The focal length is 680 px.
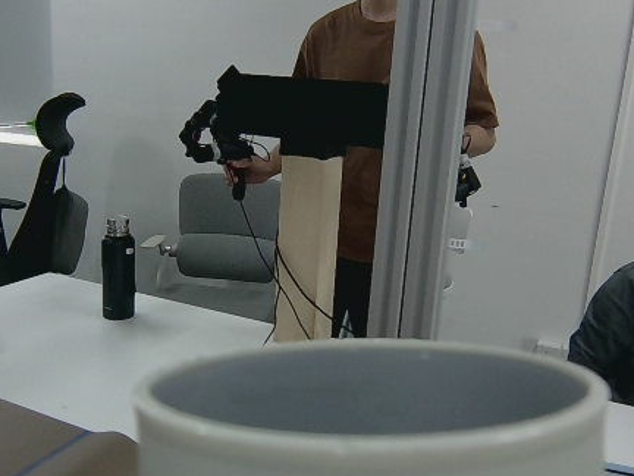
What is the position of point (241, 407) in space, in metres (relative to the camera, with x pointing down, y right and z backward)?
(0.046, -0.020, -0.183)

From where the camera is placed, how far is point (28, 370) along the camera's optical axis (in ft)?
4.04

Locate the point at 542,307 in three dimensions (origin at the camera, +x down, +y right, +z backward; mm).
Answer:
(255, 822, -2494)

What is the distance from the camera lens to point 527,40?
2329 millimetres

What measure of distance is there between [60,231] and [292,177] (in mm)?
1456

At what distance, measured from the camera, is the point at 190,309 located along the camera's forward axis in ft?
5.23

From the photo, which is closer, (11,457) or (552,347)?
(11,457)

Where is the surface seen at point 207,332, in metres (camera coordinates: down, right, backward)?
(0.204, -0.236, -1.458)

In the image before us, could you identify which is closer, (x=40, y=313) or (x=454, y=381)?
(x=454, y=381)

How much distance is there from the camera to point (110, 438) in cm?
83.9

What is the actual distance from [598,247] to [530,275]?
25.2 cm

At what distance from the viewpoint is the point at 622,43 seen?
2213 millimetres

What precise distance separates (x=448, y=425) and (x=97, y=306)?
1.50 m

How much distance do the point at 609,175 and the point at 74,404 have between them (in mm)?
1887

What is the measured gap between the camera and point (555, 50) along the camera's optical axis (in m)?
2.30

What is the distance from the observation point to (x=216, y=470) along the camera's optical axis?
4.24 inches

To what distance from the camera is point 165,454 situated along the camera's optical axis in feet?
0.37

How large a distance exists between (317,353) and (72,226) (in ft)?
8.32

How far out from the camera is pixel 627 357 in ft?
4.66

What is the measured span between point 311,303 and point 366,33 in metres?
0.78

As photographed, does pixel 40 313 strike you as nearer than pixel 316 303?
No

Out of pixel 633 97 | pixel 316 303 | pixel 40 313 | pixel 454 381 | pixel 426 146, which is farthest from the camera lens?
pixel 633 97

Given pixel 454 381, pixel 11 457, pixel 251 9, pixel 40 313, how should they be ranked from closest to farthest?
pixel 454 381, pixel 11 457, pixel 40 313, pixel 251 9
